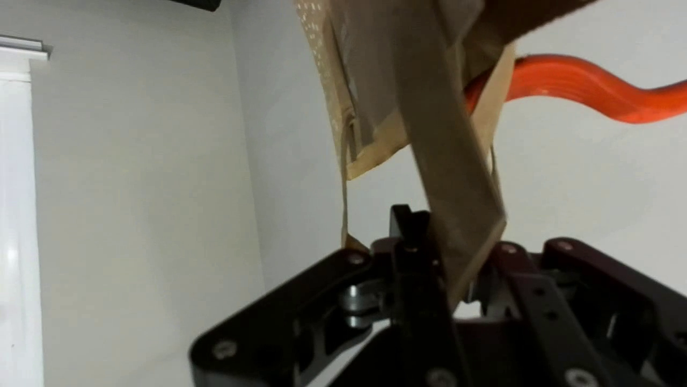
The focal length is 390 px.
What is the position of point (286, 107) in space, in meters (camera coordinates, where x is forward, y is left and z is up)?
(1.101, 0.165, 0.244)

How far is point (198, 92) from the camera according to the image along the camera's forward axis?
1274 mm

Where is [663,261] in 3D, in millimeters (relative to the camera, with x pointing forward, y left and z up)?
(457, -368, -78)

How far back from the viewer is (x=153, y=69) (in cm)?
121.0

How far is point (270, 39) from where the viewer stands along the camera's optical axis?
115.2cm

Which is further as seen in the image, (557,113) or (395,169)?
(395,169)

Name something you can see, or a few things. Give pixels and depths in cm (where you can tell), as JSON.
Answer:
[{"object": "handle strap", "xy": [448, 156], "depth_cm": 12.3}, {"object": "red hook", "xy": [583, 80]}]

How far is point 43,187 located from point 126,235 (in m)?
0.233

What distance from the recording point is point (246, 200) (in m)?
1.293

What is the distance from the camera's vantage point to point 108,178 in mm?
1097

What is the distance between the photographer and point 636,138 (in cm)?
46.0

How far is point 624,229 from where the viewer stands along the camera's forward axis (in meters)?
0.485

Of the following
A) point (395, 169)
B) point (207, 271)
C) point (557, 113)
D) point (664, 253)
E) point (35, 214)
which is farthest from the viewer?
point (207, 271)

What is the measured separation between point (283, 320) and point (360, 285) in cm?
3.0

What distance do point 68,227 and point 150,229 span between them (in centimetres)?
19.1

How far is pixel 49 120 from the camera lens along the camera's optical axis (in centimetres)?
105.4

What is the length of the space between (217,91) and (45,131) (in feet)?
1.593

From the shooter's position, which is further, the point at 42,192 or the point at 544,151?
the point at 42,192
